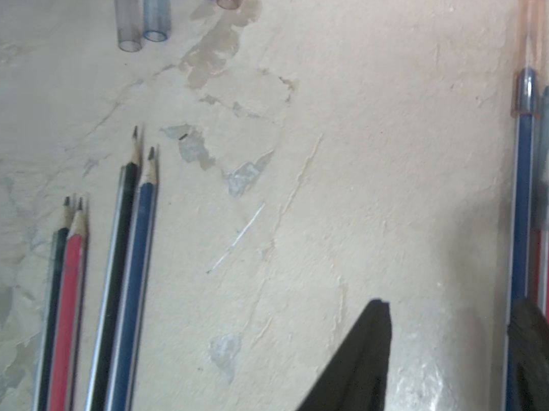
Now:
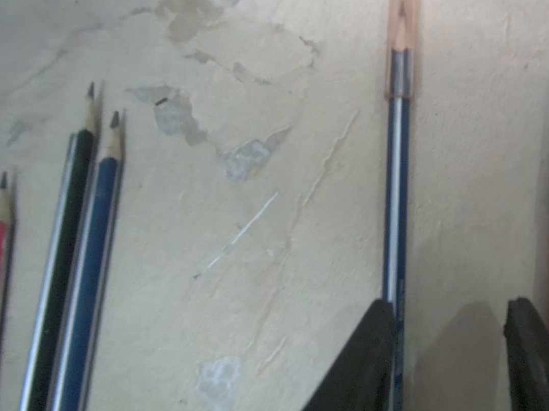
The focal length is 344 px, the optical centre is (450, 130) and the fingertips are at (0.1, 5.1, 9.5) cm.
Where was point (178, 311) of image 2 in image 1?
[196, 299]
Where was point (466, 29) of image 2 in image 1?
[404, 59]
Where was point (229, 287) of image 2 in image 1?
[231, 280]
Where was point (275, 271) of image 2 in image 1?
[263, 265]
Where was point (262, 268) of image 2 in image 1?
[254, 264]
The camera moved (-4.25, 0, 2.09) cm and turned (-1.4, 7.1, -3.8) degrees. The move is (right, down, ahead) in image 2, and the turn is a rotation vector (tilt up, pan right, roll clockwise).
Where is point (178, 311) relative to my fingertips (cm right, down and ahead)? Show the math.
Match in image 1: (196, 299)
Lens distortion: small
Corrected for the turn = (196, 299) rotated by (1.4, -7.1, 3.8) degrees = (115, 286)
Parallax in x = 115 - 178 = -63 px
Pixels from centre = 115 - 450 = -335 px
Depth = (focal length * move right - pixels from centre * move ahead) / parallax = (344 * (-4.25) - (-335) * 2.09) / (-63) = (-1462 - (-700.15)) / (-63) = -761.85 / (-63) = 12.1 cm
Right of the camera: about -9.6 cm
Down from the camera: about 6.0 cm
Offset = (right, down, depth) - fingertips = (-9.6, 6.0, 12.1) - (0.1, 5.1, 9.5) = (-9.7, 0.9, 2.6) cm
Would closing now pinch that exact spot? no
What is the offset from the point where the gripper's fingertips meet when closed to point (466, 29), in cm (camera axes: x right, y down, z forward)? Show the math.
Match in image 1: (404, 59)
Lens distortion: small
Corrected for the turn = (404, 59) rotated by (1.4, -7.1, 3.8) degrees = (365, 44)
Parallax in x = 365 - 466 = -101 px
Pixels from centre = 365 - 450 = -85 px
Depth = (focal length * move right - pixels from centre * move ahead) / parallax = (344 * (-4.25) - (-85) * 2.09) / (-101) = (-1462 - (-177.65)) / (-101) = -1284.35 / (-101) = 12.7 cm
Right of the camera: about 0.6 cm
Down from the camera: about -3.5 cm
Offset = (right, down, depth) - fingertips = (0.6, -3.5, 12.7) - (0.1, 5.1, 9.5) = (0.5, -8.6, 3.2) cm
Would closing now pinch that exact spot? no
